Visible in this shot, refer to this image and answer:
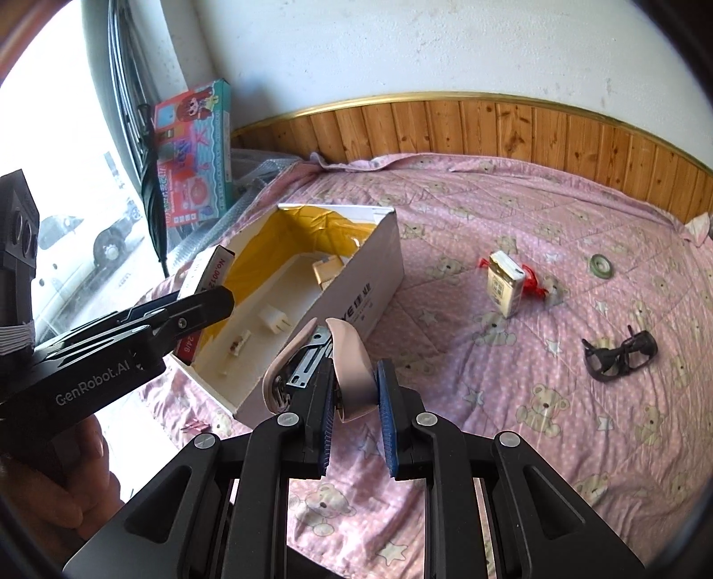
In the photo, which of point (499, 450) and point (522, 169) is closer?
point (499, 450)

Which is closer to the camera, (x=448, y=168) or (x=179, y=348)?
(x=179, y=348)

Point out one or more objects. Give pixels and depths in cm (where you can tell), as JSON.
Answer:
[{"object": "pink stapler", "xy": [354, 371], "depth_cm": 11.1}, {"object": "window", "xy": [67, 178]}, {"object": "folded black umbrella", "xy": [154, 178], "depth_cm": 63.4}]

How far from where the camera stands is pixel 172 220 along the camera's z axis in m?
0.77

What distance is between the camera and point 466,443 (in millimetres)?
71

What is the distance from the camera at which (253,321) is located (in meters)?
0.43

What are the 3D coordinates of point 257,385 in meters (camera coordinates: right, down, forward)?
(-0.075, 0.071, 0.199)

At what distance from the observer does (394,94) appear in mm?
575

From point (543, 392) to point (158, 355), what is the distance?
0.34 meters

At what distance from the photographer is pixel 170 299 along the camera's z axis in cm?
14.9

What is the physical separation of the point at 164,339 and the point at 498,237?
0.50 meters

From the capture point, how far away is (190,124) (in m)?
0.66

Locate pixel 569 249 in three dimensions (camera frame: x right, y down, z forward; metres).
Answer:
(0.387, -0.082, 0.374)

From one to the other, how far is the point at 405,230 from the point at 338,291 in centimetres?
29.4

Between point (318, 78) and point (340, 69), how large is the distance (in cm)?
8.0

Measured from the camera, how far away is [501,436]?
67 mm

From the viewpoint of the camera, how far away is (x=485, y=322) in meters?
0.33

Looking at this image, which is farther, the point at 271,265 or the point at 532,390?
the point at 271,265
